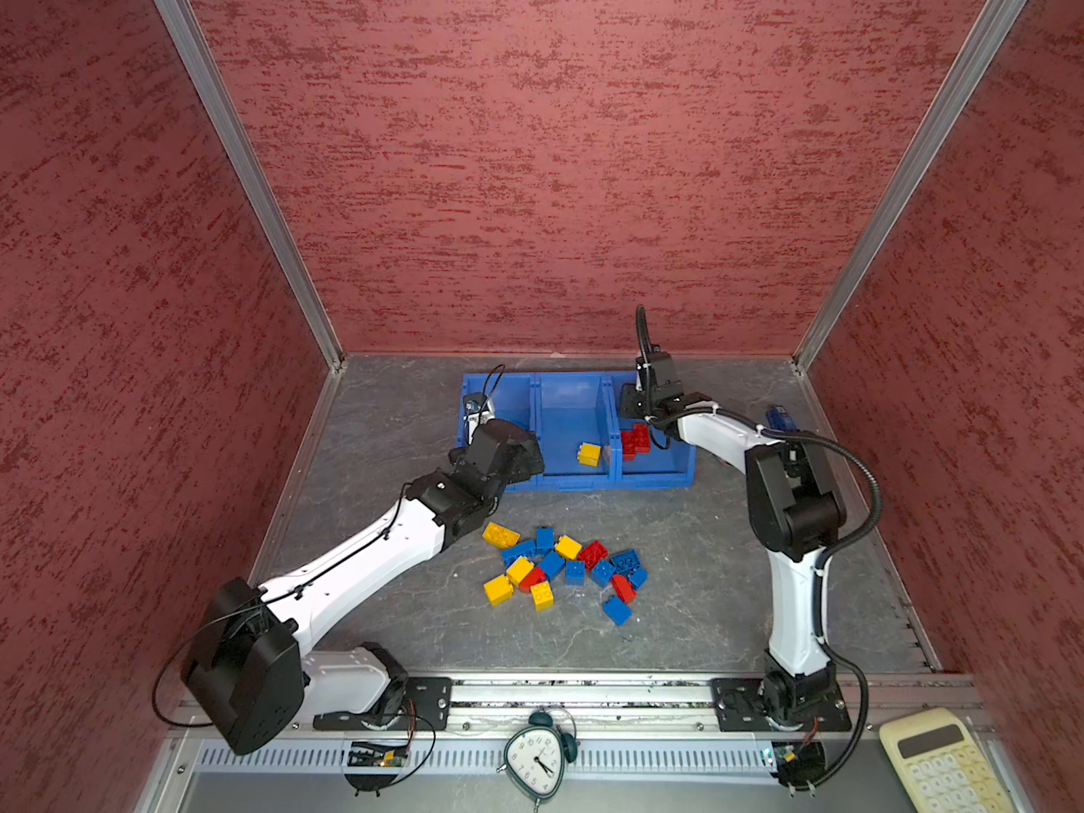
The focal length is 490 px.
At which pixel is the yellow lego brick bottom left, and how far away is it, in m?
(498, 590), 0.852 m
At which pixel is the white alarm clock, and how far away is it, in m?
(540, 744), 0.693 m
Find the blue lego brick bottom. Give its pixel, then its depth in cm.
(614, 607), 85.6 cm
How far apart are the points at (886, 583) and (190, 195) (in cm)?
137.2
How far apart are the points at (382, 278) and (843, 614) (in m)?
1.127
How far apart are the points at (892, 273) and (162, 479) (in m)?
1.317
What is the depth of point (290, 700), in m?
0.443
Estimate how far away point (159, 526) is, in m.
0.712
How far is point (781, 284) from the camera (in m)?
1.100
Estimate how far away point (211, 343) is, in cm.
82.2
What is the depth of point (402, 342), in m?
1.241
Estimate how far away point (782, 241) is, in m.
1.018
